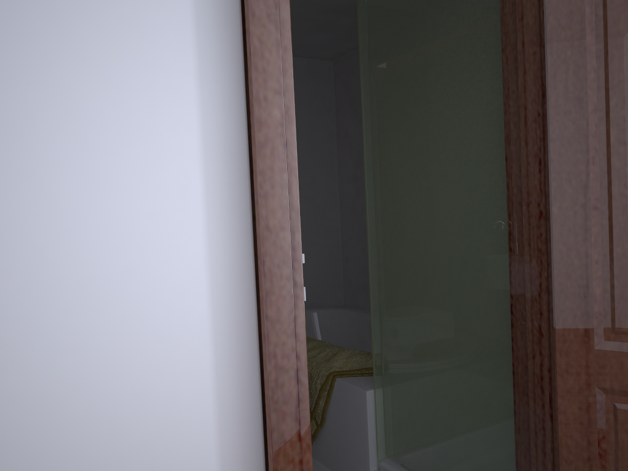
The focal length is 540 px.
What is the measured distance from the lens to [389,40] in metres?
2.01

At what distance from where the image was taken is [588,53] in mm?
1231

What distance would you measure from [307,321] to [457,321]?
2161mm

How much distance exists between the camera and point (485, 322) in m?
1.69

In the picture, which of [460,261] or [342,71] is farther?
[342,71]

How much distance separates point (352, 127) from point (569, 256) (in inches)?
112

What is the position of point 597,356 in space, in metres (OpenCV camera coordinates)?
(0.65, 0.28, 1.26)

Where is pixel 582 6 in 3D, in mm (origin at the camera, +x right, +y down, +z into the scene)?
(608, -518, 1230)

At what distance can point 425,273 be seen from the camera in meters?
1.92

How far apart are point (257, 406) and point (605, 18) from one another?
3.66ft

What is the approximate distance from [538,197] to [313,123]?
2.88 meters

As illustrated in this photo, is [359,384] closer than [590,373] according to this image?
No

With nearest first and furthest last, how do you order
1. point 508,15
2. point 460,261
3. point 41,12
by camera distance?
1. point 41,12
2. point 508,15
3. point 460,261

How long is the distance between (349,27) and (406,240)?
1931 mm

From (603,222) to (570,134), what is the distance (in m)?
0.22

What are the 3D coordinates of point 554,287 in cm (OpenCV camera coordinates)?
(59, 13, 133)

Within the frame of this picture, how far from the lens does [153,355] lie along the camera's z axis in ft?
2.90

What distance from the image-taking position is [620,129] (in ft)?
3.96

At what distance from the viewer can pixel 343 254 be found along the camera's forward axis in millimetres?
4186

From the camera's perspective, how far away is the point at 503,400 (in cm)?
165

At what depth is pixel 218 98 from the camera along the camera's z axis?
935mm

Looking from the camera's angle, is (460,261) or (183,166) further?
(460,261)

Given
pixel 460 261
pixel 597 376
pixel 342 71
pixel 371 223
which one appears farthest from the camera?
pixel 342 71
